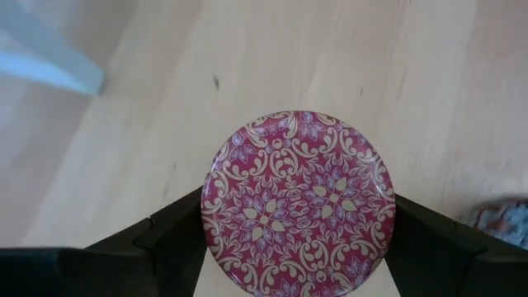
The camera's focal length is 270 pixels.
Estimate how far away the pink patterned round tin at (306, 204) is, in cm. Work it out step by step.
True span ≈ 6.0 cm
Opposite edges: (201, 204), (394, 204)
Apparent span = 394 - 201 = 193 px
Depth = focal length · true span / apparent span = 270 · 6.0 / 193 = 8.4 cm
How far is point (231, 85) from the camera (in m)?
0.18
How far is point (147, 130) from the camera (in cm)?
17.9
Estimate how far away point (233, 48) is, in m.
0.19
